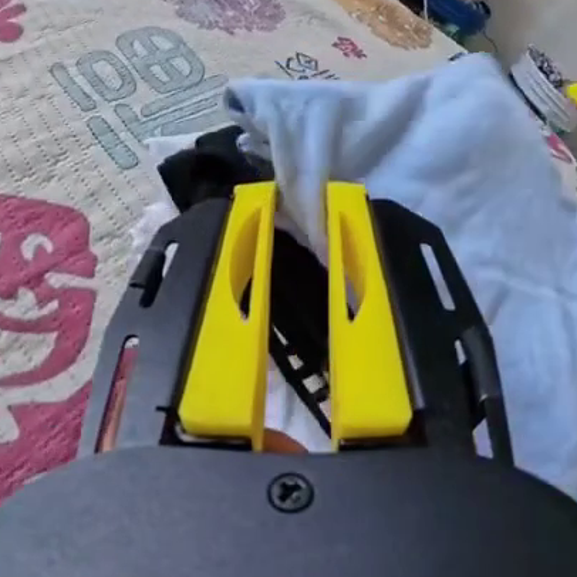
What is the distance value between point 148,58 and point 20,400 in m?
0.343

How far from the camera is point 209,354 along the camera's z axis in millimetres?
78

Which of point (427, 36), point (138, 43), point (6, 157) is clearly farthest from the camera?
point (427, 36)

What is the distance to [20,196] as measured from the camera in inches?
10.46

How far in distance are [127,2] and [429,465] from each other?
52.9cm

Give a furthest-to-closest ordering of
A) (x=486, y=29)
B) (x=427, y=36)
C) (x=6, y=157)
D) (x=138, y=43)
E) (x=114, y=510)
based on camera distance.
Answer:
1. (x=486, y=29)
2. (x=427, y=36)
3. (x=138, y=43)
4. (x=6, y=157)
5. (x=114, y=510)

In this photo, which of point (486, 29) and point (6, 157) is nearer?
point (6, 157)

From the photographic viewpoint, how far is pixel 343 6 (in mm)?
563

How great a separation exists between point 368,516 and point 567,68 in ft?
6.690

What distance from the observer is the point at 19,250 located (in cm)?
25.5

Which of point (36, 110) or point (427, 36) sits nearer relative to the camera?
point (36, 110)

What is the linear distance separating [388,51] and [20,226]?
0.583 m

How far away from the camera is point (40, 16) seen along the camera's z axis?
316 millimetres

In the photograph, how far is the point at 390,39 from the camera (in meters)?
0.574

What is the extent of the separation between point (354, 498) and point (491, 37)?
2046 millimetres

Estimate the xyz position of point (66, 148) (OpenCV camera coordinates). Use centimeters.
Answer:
(-19.1, -10.8, 29.3)

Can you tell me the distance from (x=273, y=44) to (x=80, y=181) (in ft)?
1.041

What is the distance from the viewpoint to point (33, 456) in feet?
0.725

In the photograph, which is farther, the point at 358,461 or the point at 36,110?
the point at 36,110

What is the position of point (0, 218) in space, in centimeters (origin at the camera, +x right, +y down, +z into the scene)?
(-21.7, -4.0, 25.4)

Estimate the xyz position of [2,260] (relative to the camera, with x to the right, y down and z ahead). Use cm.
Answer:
(-20.5, -0.8, 24.7)

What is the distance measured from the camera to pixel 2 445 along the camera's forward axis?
21.4cm

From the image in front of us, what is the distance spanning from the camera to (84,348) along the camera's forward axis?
26.0 cm
